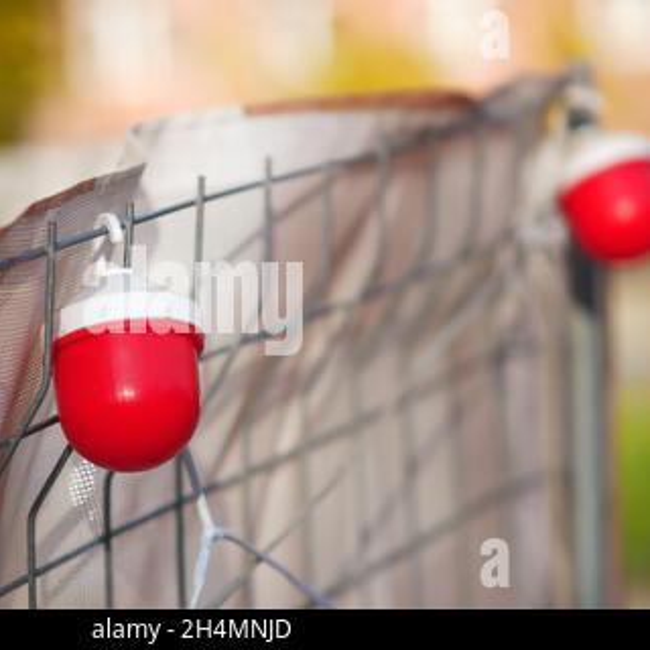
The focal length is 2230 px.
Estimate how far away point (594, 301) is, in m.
2.152
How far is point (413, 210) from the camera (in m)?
1.926
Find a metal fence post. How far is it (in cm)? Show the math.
Position in the image: (588, 395)
Edges: (579, 66), (592, 606)
Span in pixels = sqrt((592 - 579)^2 + (606 - 66)^2) = 540 px
True span ≈ 51.8 cm
Depth = focal length * true span / span in pixels = 2230 * 51.8 / 540 = 213.9 cm
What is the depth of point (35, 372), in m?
1.548
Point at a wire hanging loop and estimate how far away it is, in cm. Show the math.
Position in the image: (110, 244)
Edges: (102, 277), (112, 214)
Span in pixels = sqrt((112 - 102)^2 + (277 - 214)^2) = 64 px
True span ≈ 4.4 cm
Depth = focal length * true span / span in pixels = 2230 * 4.4 / 64 = 153.3 cm
